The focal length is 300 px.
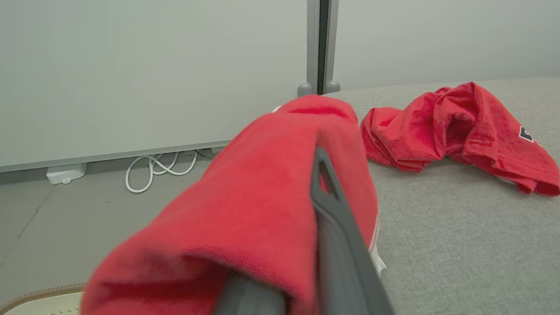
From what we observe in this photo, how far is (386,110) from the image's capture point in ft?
1.146

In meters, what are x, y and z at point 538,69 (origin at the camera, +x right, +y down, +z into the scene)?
(0.818, -0.277, 0.822)

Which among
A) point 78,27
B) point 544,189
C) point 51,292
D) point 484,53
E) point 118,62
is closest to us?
point 544,189

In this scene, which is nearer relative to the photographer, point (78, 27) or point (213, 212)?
point (213, 212)

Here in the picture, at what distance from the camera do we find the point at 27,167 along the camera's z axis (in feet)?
2.776

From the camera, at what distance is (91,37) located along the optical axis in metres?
0.651

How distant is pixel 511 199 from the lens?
27.7cm

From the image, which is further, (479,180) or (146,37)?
(146,37)

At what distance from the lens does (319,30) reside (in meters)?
0.699

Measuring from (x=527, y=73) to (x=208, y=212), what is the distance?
112.8 centimetres

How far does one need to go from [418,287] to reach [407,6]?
0.678 meters

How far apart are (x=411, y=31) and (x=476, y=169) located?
1.768ft

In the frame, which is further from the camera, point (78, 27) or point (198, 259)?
point (78, 27)

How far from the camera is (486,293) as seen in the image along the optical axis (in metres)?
0.219

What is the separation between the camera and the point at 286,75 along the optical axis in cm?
76.1

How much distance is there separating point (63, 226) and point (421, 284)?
2.758 ft

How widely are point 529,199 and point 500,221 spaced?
0.051 m

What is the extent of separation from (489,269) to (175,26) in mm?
706

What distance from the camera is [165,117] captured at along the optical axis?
0.800 metres

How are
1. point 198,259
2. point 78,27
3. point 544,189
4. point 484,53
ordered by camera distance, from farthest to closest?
point 484,53 → point 78,27 → point 544,189 → point 198,259

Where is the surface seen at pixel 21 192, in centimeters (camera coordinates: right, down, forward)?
(-72.6, 9.7, 86.4)

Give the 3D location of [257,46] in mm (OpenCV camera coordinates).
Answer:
(-56, -270, 703)

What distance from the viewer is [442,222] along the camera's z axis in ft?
0.879
